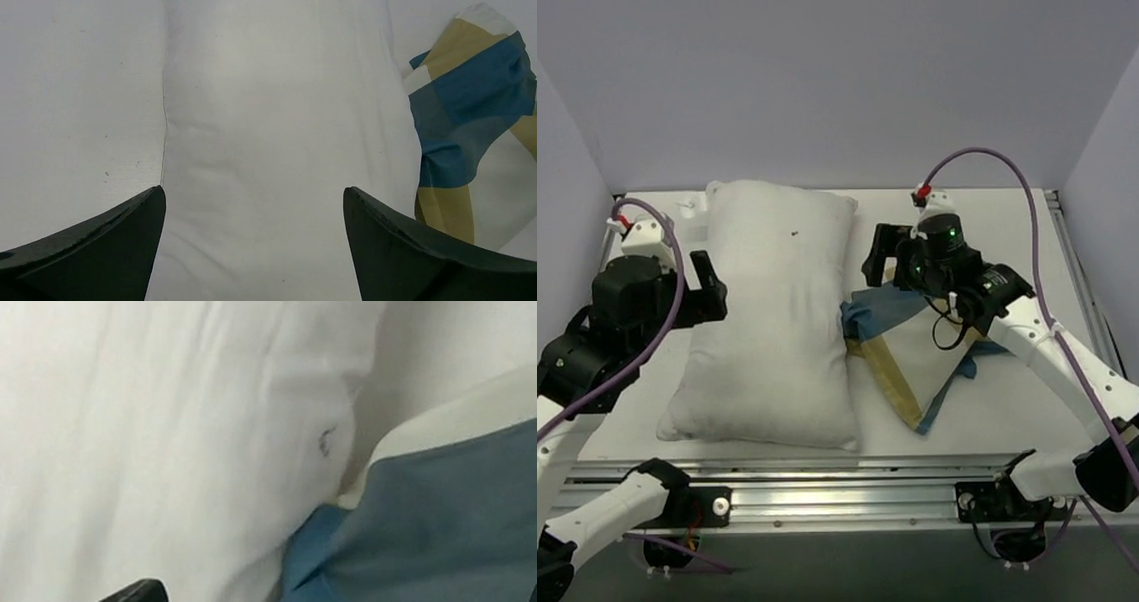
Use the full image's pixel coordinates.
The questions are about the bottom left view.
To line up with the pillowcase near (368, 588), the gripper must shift right.
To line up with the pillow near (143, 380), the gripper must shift left.
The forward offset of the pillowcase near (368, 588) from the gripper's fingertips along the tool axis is 7.9 cm.
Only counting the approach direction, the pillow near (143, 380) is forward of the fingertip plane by 13.8 cm.
